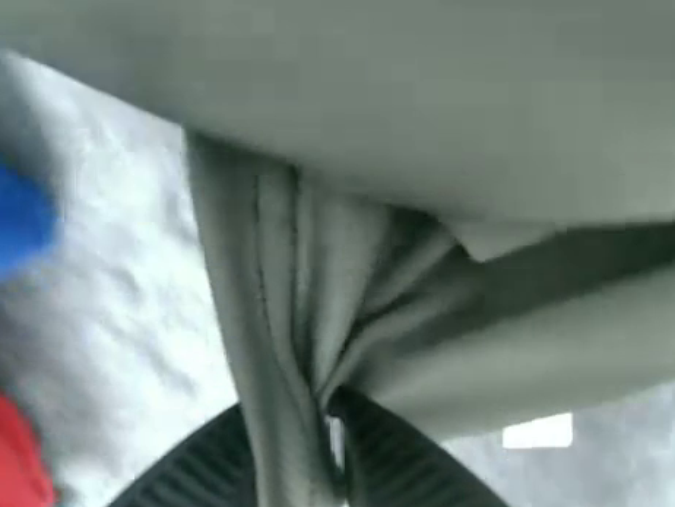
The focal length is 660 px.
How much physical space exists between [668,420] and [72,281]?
0.540 ft

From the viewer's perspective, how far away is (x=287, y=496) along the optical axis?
11.4 cm

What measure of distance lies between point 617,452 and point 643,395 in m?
0.022

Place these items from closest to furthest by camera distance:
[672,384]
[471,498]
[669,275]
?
1. [471,498]
2. [669,275]
3. [672,384]

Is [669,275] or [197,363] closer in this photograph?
[669,275]

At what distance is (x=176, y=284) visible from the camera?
15.4cm

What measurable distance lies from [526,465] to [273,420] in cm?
10.8

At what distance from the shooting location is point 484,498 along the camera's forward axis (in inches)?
3.67

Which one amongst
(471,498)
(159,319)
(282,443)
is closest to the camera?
(471,498)

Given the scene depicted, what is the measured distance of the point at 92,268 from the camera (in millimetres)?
151

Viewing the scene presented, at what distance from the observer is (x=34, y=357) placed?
6.34 inches

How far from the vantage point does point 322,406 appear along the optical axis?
12.7cm

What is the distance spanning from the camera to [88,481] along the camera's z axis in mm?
182

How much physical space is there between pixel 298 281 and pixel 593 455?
0.385 feet

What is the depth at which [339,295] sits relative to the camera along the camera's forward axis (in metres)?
0.133

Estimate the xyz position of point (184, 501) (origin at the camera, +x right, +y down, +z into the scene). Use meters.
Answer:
(-0.022, 0.036, 0.094)

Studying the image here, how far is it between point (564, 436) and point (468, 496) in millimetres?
105

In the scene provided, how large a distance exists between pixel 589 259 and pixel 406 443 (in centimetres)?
6.1

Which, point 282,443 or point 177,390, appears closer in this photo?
point 282,443

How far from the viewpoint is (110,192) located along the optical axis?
0.467ft

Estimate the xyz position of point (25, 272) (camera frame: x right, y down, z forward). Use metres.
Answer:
(-0.070, 0.004, 0.150)

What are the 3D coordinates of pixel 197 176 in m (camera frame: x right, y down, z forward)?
(-0.025, -0.014, 0.119)

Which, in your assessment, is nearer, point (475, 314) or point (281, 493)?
point (281, 493)
